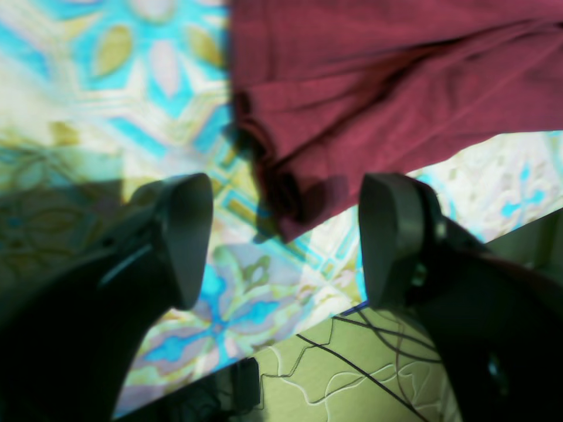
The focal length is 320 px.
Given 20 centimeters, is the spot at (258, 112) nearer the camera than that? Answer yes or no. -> yes
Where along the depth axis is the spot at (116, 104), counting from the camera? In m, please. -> I'd estimate 0.11 meters.
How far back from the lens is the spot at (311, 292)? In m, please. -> Roughly 0.16 meters.
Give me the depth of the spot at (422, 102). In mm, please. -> 142 millimeters, roughly.
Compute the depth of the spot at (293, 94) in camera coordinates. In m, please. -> The depth is 0.13 meters.
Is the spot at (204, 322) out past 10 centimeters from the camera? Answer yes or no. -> yes
